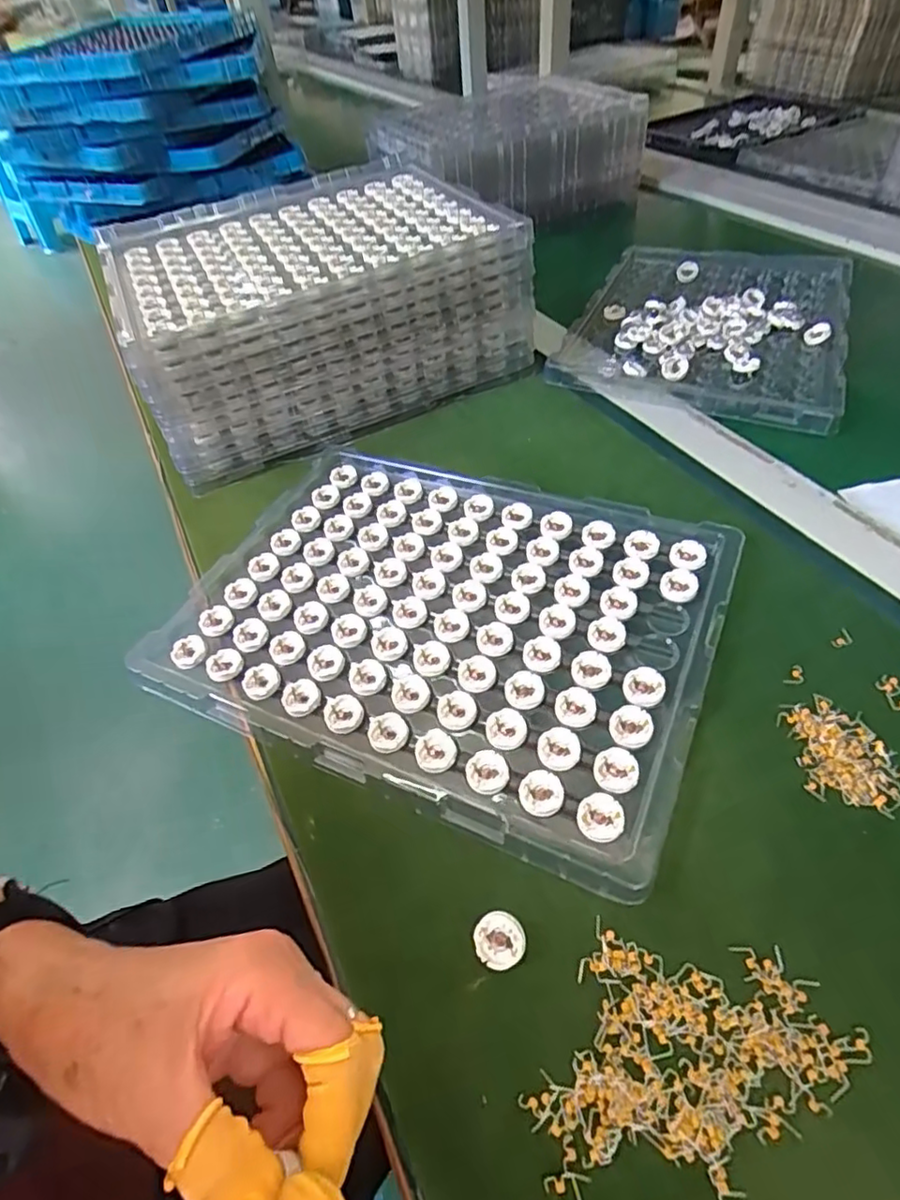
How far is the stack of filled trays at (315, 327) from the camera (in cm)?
61.0
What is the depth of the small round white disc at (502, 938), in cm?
28.8
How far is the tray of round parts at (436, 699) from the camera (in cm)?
42.0
